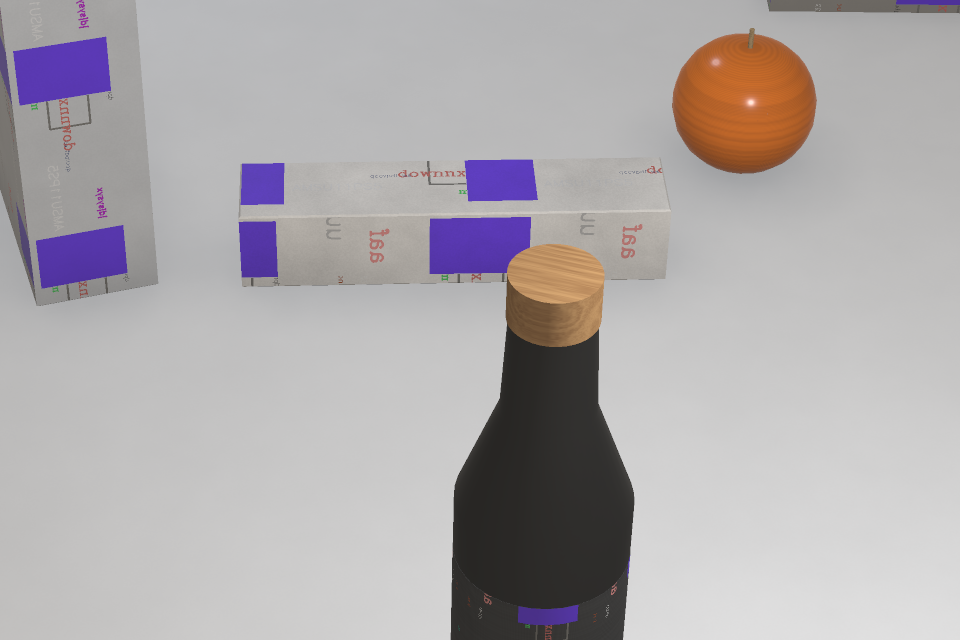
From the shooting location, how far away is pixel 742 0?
51.17 inches

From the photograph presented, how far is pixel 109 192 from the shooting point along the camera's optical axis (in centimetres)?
105.2

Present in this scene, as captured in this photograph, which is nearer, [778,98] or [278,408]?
[278,408]

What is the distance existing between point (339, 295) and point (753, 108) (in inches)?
8.57

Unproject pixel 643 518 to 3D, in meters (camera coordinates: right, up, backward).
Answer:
(0.067, -0.082, -0.978)

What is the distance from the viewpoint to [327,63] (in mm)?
1241

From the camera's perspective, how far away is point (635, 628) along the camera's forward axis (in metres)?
0.930

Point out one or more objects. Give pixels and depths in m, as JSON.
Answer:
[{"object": "box", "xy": [447, 219], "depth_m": 1.074}]

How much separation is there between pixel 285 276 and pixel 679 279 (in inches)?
7.20

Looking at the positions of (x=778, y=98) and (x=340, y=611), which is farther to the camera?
(x=778, y=98)

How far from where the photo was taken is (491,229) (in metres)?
1.079

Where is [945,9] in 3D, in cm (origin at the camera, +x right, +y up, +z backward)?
(25.4, 16.9, -129.3)

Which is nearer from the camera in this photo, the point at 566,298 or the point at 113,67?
the point at 566,298

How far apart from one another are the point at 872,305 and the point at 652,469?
0.516 feet

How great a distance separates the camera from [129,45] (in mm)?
1010

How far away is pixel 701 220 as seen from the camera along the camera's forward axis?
114.1cm

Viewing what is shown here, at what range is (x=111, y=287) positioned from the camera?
1084mm

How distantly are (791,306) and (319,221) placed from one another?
220 mm
